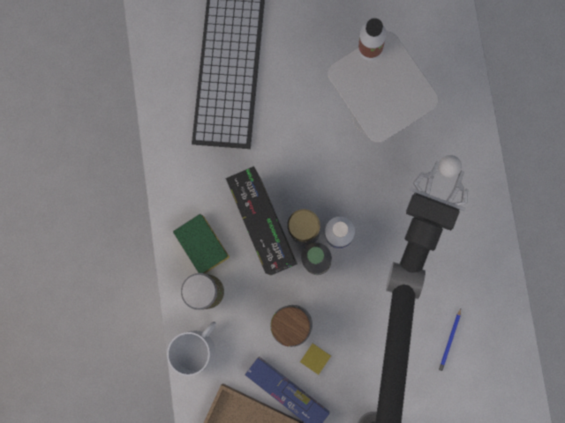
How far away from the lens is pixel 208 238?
155.0 centimetres

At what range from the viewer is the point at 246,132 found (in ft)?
5.221

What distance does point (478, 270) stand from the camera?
1544 mm

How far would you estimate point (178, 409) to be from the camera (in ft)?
5.080

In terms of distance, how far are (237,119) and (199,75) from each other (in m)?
0.135

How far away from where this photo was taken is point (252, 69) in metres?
1.607

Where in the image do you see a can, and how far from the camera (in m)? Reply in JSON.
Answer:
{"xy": [304, 226], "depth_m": 1.454}

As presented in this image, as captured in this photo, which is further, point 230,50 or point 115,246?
point 115,246

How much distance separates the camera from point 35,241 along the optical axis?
251.5 centimetres

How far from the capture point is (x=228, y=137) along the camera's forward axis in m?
1.593

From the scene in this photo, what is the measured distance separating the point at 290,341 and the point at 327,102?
53.0 cm

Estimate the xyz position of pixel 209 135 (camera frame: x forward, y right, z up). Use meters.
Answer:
(1.596, -0.159, 0.167)

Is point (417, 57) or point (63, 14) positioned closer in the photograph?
point (417, 57)

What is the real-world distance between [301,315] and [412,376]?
287mm

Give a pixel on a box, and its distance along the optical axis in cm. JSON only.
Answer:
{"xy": [286, 392], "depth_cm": 150.1}

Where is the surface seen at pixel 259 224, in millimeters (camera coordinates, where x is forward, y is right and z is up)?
(1431, -46, -25)

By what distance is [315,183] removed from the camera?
5.205 feet

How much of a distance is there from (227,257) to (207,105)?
0.340 meters
